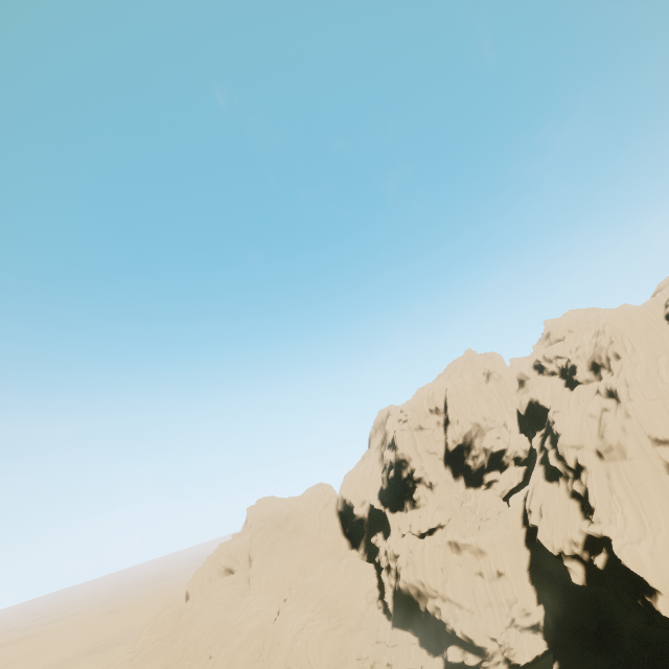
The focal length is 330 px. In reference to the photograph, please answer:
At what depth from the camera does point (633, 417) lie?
3766 centimetres

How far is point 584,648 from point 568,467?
62.1ft

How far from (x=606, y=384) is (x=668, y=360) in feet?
22.5

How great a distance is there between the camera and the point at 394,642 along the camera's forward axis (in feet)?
162

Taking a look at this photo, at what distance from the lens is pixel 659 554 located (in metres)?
30.2

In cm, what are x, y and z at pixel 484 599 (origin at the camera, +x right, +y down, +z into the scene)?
(1980, 3498, 4416)

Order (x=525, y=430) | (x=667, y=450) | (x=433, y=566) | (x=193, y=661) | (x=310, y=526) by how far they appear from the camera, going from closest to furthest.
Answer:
(x=667, y=450), (x=433, y=566), (x=193, y=661), (x=525, y=430), (x=310, y=526)

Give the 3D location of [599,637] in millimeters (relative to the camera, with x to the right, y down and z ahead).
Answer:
(28395, 32427, 35844)

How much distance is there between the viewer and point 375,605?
56031mm

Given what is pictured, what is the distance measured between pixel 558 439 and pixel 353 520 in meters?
45.5

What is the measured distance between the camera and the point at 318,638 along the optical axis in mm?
50438

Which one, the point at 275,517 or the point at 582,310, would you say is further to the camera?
the point at 275,517

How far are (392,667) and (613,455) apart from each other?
4211cm

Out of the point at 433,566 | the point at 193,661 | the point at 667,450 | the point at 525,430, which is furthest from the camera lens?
the point at 525,430

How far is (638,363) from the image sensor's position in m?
42.7

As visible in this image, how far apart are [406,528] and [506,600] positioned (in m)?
15.6

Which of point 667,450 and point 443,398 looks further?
point 443,398

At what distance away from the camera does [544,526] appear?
1660 inches

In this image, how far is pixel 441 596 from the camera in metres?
45.5

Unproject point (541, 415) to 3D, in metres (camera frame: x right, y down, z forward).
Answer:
(36.39, 14.21, 58.66)

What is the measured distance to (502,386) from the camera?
66.3 meters

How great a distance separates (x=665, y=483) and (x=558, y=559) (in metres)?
15.8

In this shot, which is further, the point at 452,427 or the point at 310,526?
the point at 310,526
